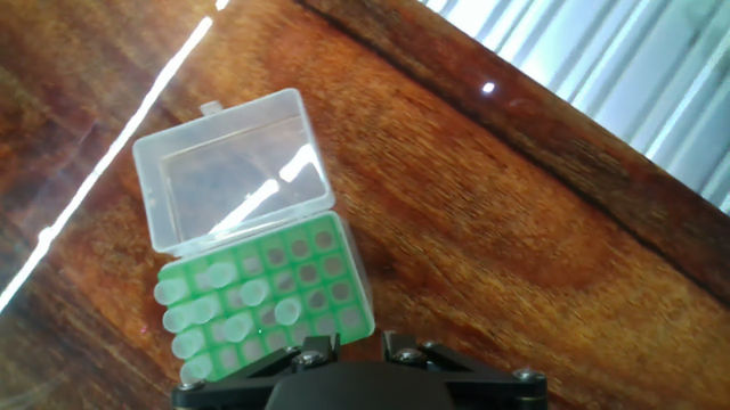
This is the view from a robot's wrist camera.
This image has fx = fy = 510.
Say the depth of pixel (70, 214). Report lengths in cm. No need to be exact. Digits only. 48
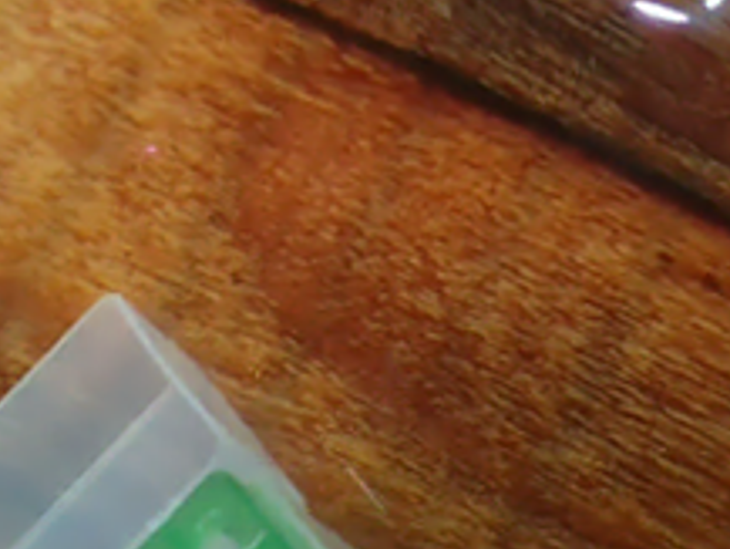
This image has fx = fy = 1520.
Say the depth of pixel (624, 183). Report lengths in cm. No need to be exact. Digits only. 44
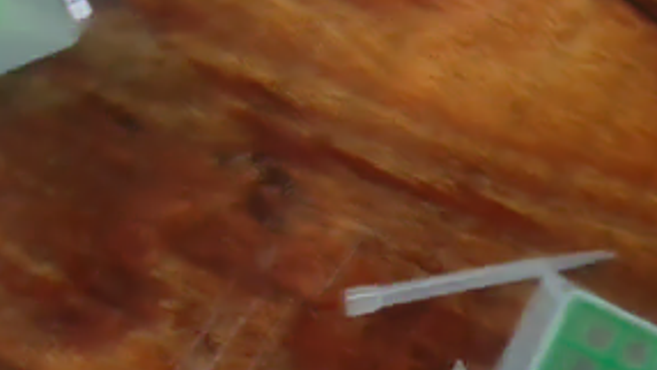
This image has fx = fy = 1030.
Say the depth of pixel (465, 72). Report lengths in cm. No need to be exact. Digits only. 57
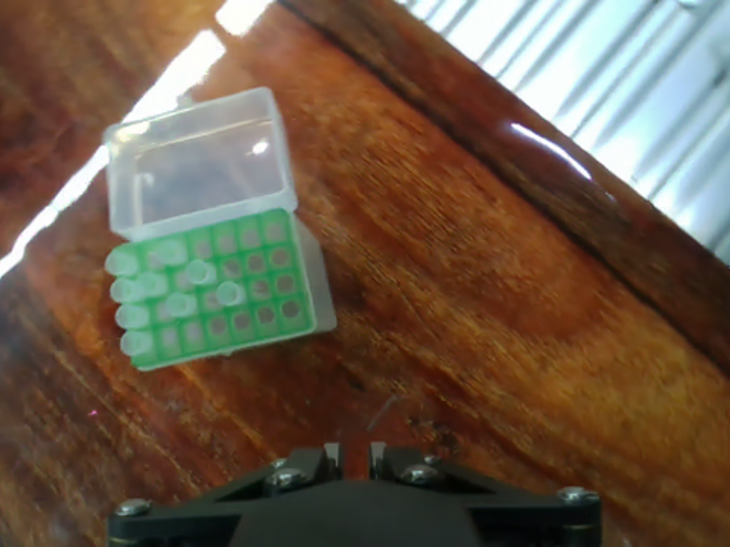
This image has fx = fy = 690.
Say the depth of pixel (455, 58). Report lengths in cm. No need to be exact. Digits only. 59
